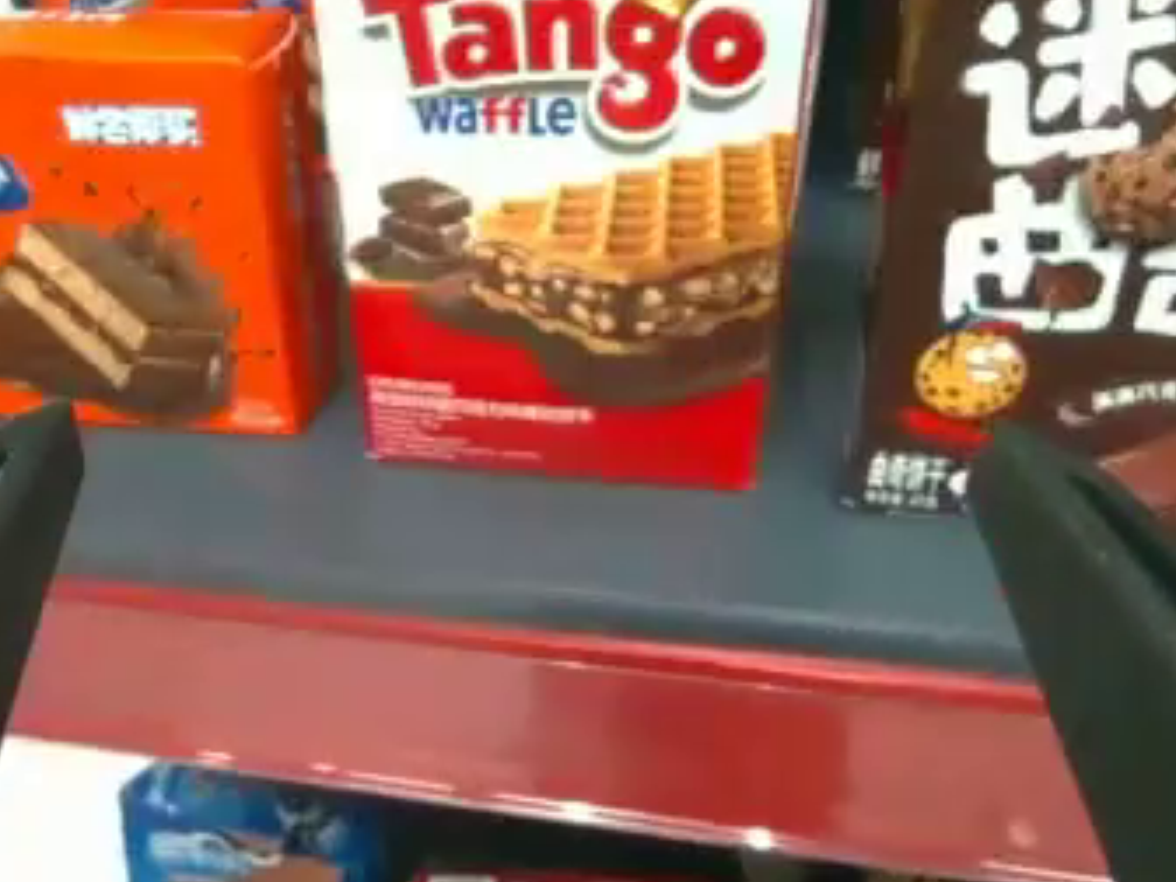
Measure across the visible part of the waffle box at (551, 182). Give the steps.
Real size ≈ 9.6 cm
Opposite edges: (341, 182), (796, 182)
Size in pixels = 796 − 341 = 455 px
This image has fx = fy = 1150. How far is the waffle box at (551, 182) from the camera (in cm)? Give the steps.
Depth = focal length × real size ÷ size in pixels = 1150 × 9.6 ÷ 455 = 24.3 cm
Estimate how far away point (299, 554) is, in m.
0.272
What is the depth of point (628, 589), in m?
0.253
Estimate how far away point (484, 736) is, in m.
0.253
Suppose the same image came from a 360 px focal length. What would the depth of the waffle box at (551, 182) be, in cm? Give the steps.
Depth = focal length × real size ÷ size in pixels = 360 × 9.6 ÷ 455 = 7.6 cm
